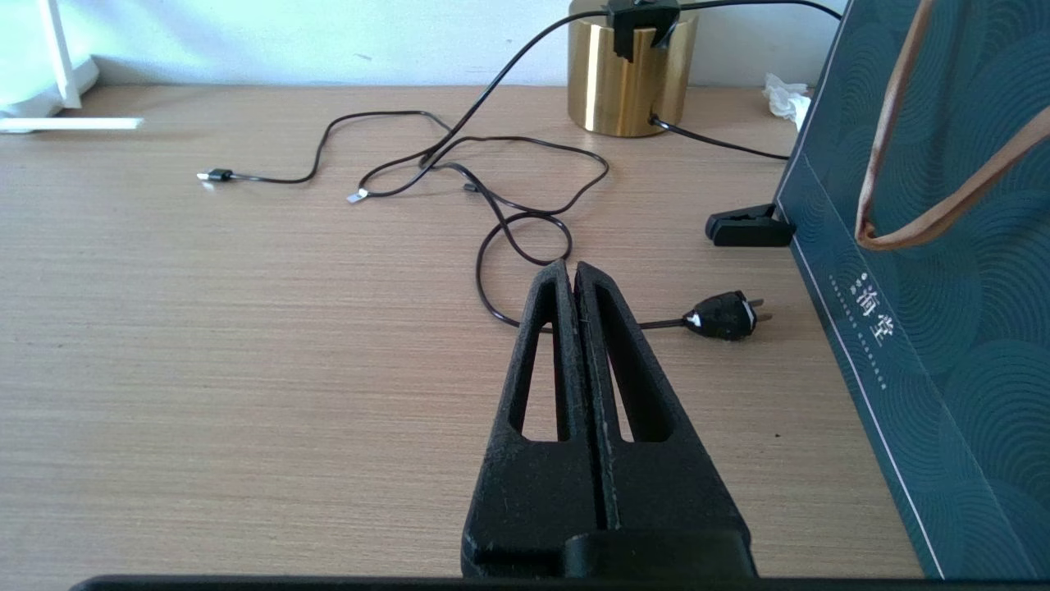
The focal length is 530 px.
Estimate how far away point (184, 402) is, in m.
0.322
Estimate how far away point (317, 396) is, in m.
0.324
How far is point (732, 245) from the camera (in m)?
0.410
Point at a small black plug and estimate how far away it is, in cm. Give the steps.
Pixel: (723, 318)
Edge pixels: (715, 295), (737, 339)
Apparent size = sqrt((737 - 715)**2 + (339 - 295)**2) = 49 px
Actual size ~ 3.1 cm
Distance from the camera = focal length * actual size / apparent size = 530 * 3.1 / 49 = 33.5 cm
